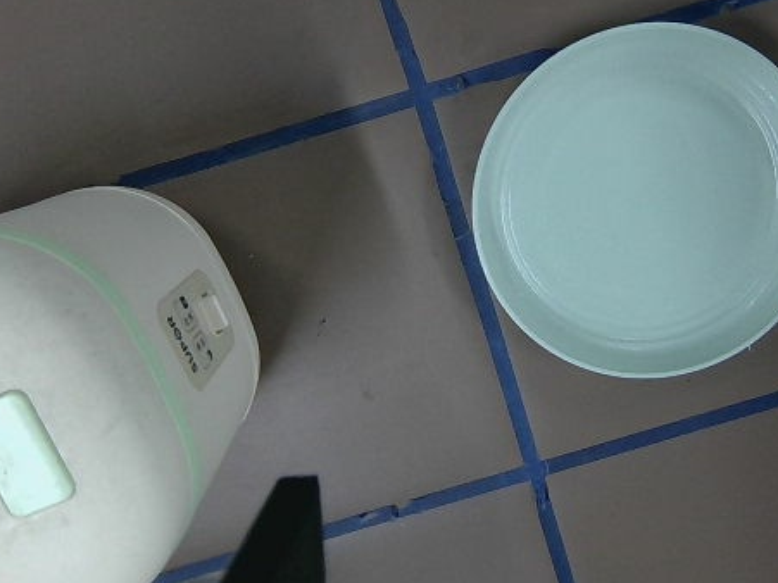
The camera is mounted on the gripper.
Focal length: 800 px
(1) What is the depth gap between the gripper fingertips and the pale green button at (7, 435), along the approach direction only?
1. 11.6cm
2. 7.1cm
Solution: 1. 11.6cm
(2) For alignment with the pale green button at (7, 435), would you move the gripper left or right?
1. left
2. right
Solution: 1. left
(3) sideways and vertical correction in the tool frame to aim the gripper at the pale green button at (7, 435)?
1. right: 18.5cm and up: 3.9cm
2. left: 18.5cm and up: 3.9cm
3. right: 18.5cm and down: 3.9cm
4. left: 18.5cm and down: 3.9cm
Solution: 4. left: 18.5cm and down: 3.9cm
